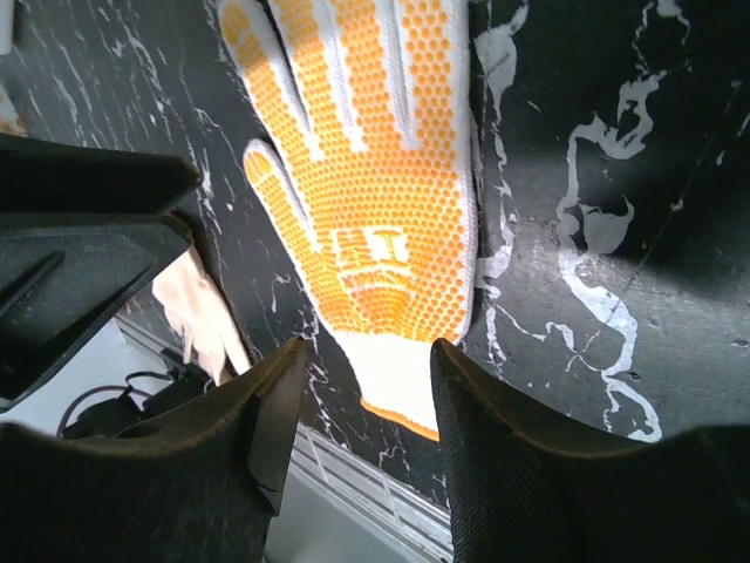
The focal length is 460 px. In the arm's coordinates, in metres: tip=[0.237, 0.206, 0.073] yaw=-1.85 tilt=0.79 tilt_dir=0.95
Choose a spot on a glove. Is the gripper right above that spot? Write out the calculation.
Glove: at (363, 187)
Spot straight below the gripper: (458, 282)
Offset right in the image ≈ -0.053 m
Offset up in the image ≈ 0.023 m
Image right, in the arm's axes = (cos(yaw), sin(yaw)) = (cos(-1.85), sin(-1.85)) = (-0.276, -0.961)
Image up, in the arm's axes = (-sin(yaw), cos(yaw)) = (0.961, -0.276)
Move = offset right × image right + offset up × image up = -0.053 × (-0.276, -0.961) + 0.023 × (0.961, -0.276) = (0.037, 0.045) m
Target = tip + move = (0.237, 0.206) + (0.037, 0.045) = (0.274, 0.251) m
Distance to move = √(0.037² + 0.045²) = 0.058 m
Lined up (within 0.02 m)? 0.058 ≥ 0.02, so no
